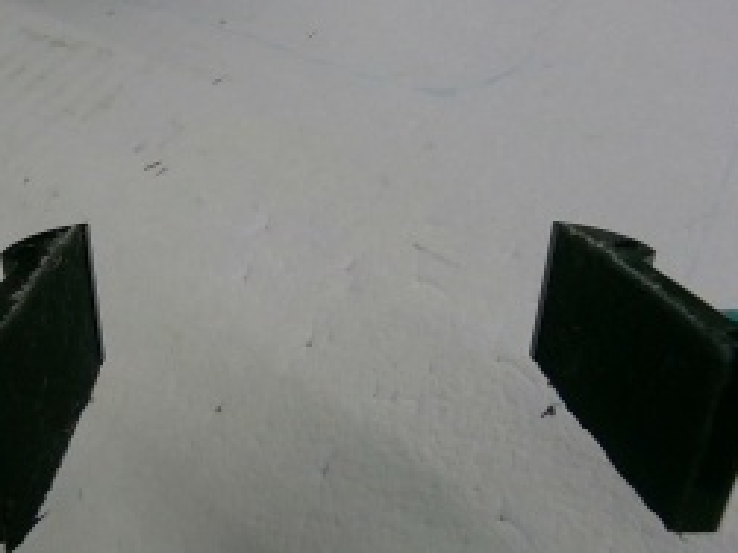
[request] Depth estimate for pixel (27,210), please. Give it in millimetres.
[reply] ~181 mm
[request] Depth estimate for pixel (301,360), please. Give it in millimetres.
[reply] ~152 mm
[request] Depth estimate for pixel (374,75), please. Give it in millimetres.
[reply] ~226 mm
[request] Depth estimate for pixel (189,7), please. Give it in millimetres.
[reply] ~254 mm
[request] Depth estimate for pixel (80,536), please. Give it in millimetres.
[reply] ~123 mm
